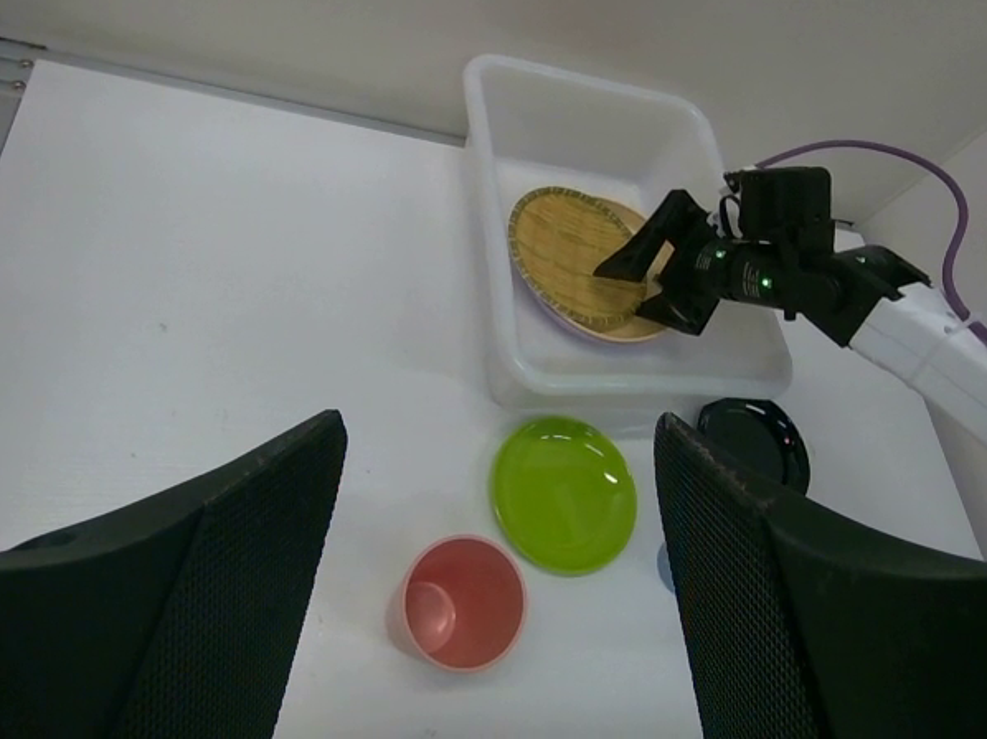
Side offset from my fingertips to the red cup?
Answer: Around 4.5 cm to the left.
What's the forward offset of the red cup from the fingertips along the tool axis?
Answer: Approximately 8.5 cm.
